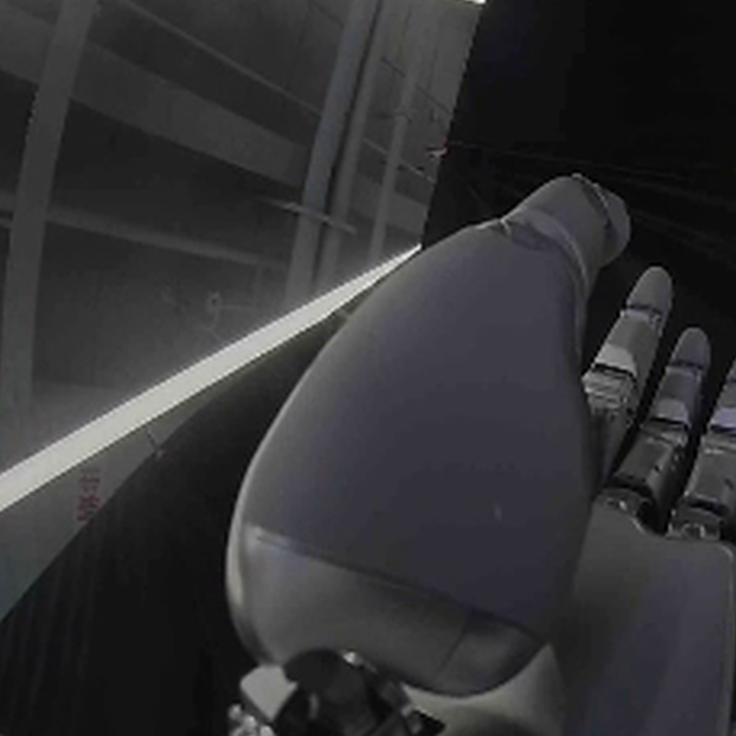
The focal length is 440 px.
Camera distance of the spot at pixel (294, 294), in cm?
250.9 cm

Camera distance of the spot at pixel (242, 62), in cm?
211.0 cm

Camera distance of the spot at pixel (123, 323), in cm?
220.2 cm

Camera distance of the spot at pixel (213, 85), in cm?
207.6 cm

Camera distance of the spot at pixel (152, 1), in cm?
176.0 cm

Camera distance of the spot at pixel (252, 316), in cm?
256.3 cm

